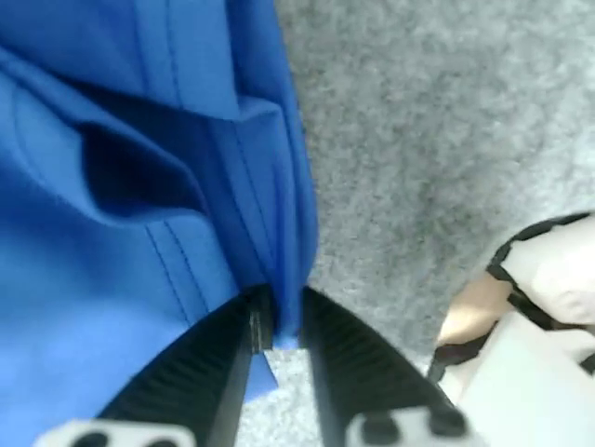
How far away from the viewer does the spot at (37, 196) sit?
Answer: approximately 9.4 centimeters
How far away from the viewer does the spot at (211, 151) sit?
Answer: approximately 9.9 centimeters
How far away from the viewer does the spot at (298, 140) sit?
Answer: approximately 10.0 centimeters
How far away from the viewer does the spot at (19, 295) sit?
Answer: approximately 10.2 centimeters
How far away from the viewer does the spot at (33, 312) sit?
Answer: approximately 10.5 centimeters
